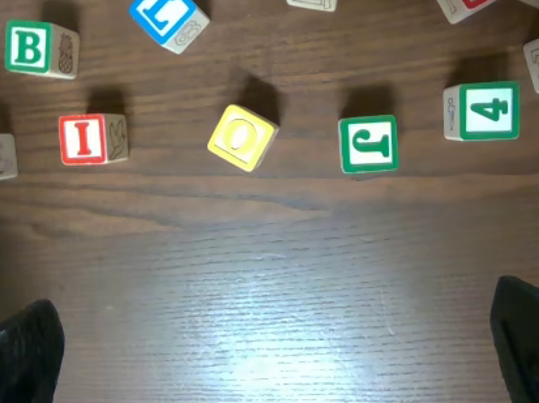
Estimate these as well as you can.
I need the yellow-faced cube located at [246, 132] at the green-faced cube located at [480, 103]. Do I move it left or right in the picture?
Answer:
right
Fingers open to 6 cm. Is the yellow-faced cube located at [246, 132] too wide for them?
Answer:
nope
